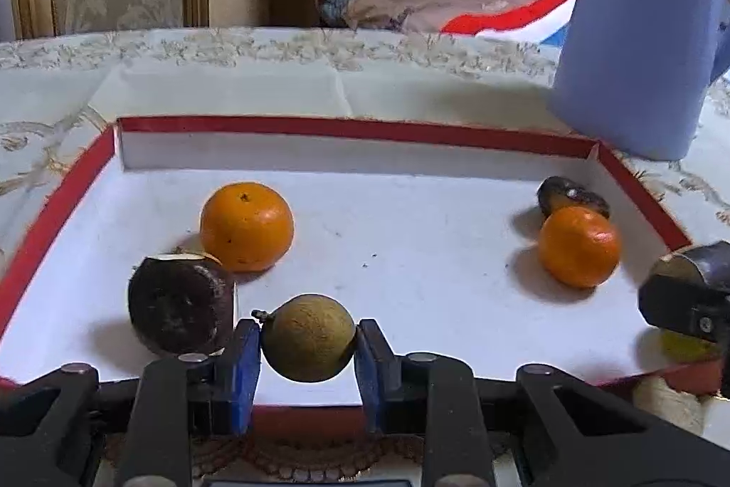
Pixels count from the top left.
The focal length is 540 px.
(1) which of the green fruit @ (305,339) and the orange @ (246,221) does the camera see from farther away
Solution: orange
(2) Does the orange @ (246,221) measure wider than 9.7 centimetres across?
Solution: nope
